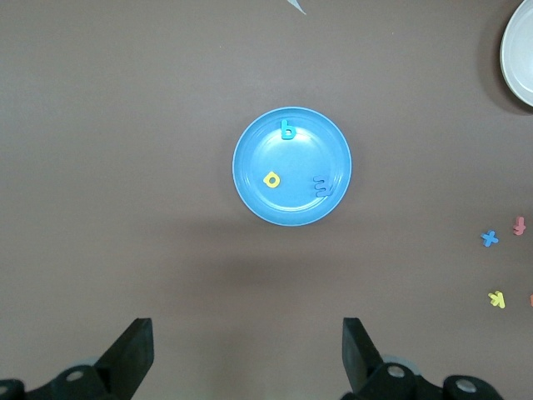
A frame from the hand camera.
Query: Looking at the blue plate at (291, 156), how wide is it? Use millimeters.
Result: 195 mm.
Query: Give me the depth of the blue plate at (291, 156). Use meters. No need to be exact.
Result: 0.55 m.
